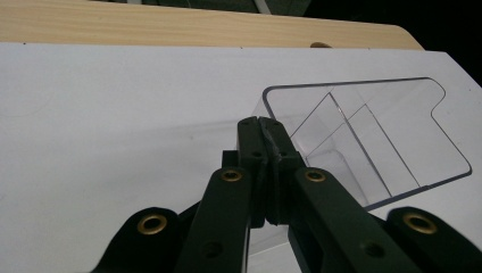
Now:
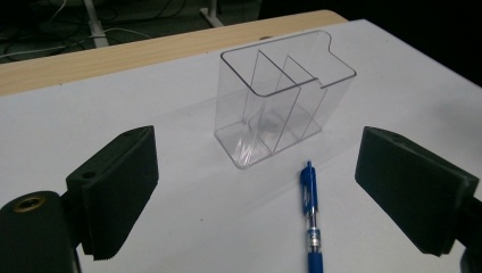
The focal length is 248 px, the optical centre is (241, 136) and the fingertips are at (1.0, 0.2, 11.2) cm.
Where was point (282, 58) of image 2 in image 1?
[355, 106]
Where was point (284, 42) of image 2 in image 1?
[369, 87]
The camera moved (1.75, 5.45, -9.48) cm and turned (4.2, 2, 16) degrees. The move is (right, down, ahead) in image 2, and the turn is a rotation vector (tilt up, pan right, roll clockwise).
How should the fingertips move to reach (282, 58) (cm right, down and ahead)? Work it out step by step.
Match in image 1: (355, 106)
Lens distortion: small
Without the rotation = (355, 106) rotated by (-4.2, -2, -16) degrees = (334, 96)
Disparity in x = 334 − 282 = 52 px
Pixels from centre = 334 − 241 = 93 px
Depth = (focal length × move right − pixels from centre × move ahead) / disparity = (248 × 1.75 − 93 × (-9.48)) / 52 = (434 − (-881.64)) / 52 = 1315.64 / 52 = 25.3 cm
Right of the camera = (x − centre x) × depth / focal length = (282 − 241) × 25.3 / 248 = 4.2 cm
Down from the camera = (y − centre y) × depth / focal length = (58 − 136) × 25.3 / 248 = -8.0 cm
From the fingertips = (right, down, depth) − fingertips = (4.2, -8.0, 25.3) − (1.0, 0.2, 11.2) = (3.2, -8.2, 14.1) cm
Would the fingertips close on that exact spot? no
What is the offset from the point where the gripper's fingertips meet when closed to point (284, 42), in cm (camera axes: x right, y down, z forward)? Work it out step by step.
Match in image 1: (369, 87)
Lens distortion: small
Without the rotation = (369, 87) rotated by (-4.2, -2, -16) degrees = (341, 75)
Disparity in x = 341 − 284 = 57 px
Pixels from centre = 341 − 241 = 100 px
Depth = (focal length × move right − pixels from centre × move ahead) / disparity = (248 × 1.75 − 100 × (-9.48)) / 57 = (434 − (-948)) / 57 = 1382 / 57 = 24.2 cm
Right of the camera = (x − centre x) × depth / focal length = (284 − 241) × 24.2 / 248 = 4.2 cm
Down from the camera = (y − centre y) × depth / focal length = (42 − 136) × 24.2 / 248 = -9.2 cm
From the fingertips = (right, down, depth) − fingertips = (4.2, -9.2, 24.2) − (1.0, 0.2, 11.2) = (3.2, -9.4, 13.0) cm
Would the fingertips close on that exact spot? no
